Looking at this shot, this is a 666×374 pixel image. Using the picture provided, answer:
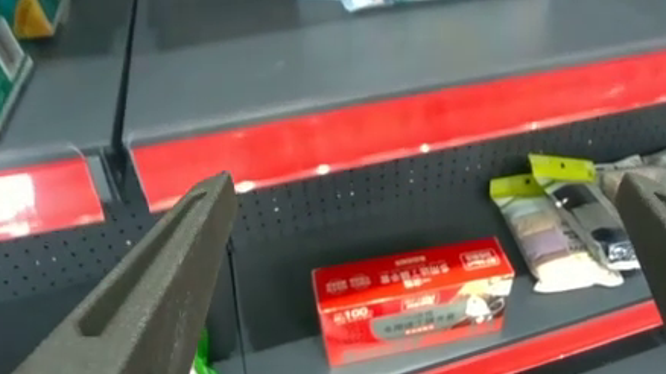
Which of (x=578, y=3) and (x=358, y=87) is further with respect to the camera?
(x=578, y=3)

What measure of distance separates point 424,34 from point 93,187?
0.877 ft

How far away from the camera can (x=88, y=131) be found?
33.3cm

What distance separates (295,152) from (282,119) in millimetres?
23

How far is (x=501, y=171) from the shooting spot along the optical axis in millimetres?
835

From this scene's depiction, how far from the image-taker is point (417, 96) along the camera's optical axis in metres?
0.34

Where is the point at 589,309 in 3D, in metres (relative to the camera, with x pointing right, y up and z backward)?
(0.358, -0.171, -0.653)

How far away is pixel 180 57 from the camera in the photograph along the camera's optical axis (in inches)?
16.04

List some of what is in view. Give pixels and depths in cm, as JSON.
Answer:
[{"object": "red box", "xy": [415, 300], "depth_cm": 57.2}]

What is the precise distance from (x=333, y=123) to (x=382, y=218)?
1.703 feet

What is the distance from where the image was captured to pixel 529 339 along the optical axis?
2.081 ft

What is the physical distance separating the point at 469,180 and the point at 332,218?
0.795 ft

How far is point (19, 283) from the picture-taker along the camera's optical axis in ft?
2.59

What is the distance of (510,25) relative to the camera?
1.337 feet

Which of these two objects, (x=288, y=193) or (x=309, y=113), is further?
(x=288, y=193)

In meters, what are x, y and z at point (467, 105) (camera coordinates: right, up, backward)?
(0.096, 0.058, -0.346)

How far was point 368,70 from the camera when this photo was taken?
1.189ft

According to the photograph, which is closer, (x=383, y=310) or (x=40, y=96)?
(x=40, y=96)
